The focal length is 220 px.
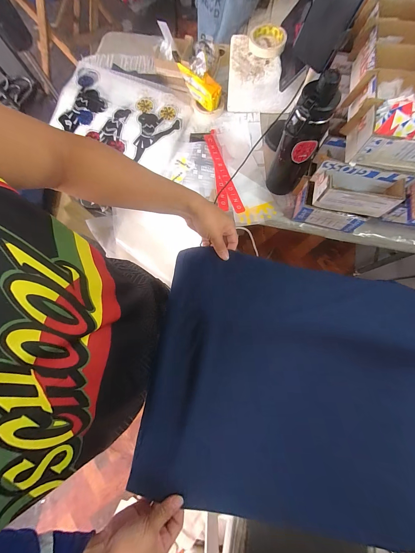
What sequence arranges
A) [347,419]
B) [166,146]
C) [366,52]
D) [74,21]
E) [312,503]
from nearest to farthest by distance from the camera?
1. [312,503]
2. [347,419]
3. [366,52]
4. [166,146]
5. [74,21]

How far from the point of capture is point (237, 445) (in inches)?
16.08

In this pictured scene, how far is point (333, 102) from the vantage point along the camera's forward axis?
38.3 centimetres

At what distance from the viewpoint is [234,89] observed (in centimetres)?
63.6

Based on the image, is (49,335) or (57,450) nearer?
(49,335)

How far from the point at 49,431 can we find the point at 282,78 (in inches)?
33.31

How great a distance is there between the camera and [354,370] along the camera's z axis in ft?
1.381

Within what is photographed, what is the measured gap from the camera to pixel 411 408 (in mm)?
394

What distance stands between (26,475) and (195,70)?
91.2 centimetres

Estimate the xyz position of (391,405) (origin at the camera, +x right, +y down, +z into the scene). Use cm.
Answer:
(32.7, 22.9, 40.1)

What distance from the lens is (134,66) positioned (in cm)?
77.7

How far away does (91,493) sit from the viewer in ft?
3.717

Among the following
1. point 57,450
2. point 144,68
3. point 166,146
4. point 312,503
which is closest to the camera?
point 57,450

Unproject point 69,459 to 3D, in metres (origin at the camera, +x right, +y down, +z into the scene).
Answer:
(-0.149, 0.197, 0.243)

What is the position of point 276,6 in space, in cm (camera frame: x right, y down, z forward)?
(24.7, -97.2, 80.9)

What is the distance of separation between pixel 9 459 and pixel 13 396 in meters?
0.045

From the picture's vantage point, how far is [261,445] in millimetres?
409

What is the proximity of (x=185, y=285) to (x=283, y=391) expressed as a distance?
284 mm

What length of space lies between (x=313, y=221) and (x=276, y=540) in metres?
0.716

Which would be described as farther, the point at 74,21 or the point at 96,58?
the point at 74,21

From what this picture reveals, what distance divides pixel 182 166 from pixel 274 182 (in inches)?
10.53

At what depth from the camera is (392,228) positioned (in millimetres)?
598

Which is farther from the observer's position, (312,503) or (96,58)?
(96,58)
